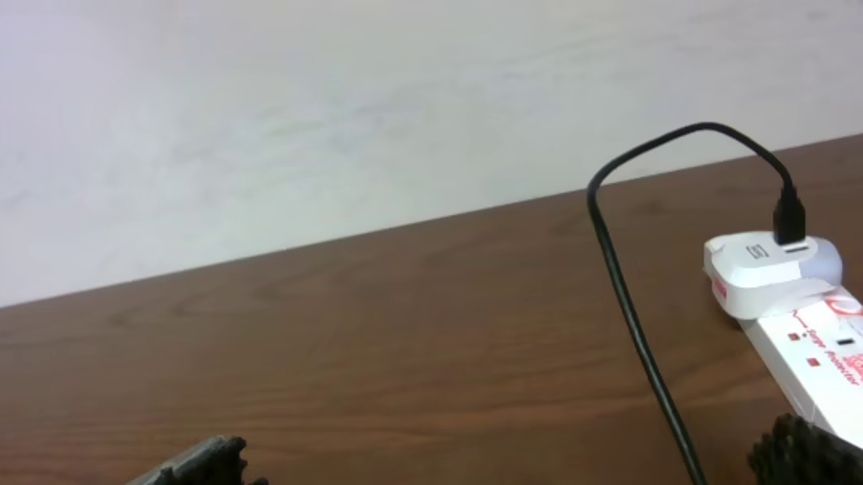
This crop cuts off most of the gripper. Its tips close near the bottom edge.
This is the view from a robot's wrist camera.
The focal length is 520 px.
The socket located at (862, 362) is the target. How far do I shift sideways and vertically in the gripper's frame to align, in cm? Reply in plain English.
The in-plane displacement from the gripper axis to the socket located at (862, 362) amounts to 19.5 centimeters right and 7.7 centimeters down.
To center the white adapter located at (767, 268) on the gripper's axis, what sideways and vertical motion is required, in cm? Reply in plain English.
The alignment correction needed for the white adapter located at (767, 268) in the gripper's own frame is 16.3 centimeters right and 4.6 centimeters down.
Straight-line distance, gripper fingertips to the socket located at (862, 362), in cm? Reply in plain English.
The socket located at (862, 362) is located 26.3 centimeters from the end effector's fingertips.
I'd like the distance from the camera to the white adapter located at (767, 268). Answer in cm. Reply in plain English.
The white adapter located at (767, 268) appears at a camera distance of 30.4 centimeters.
